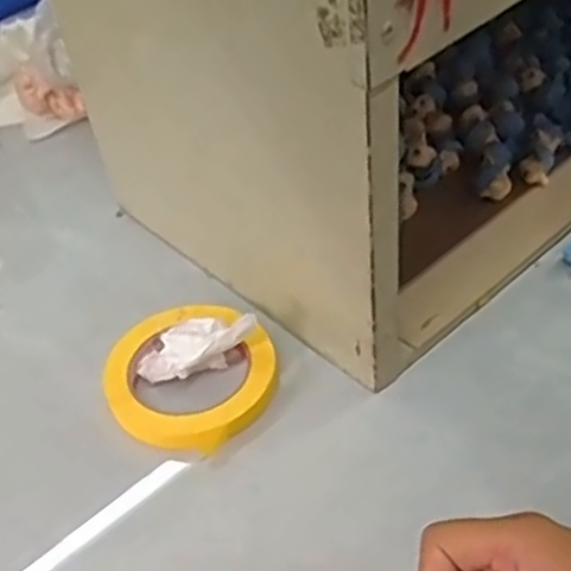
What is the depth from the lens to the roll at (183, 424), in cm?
53.6
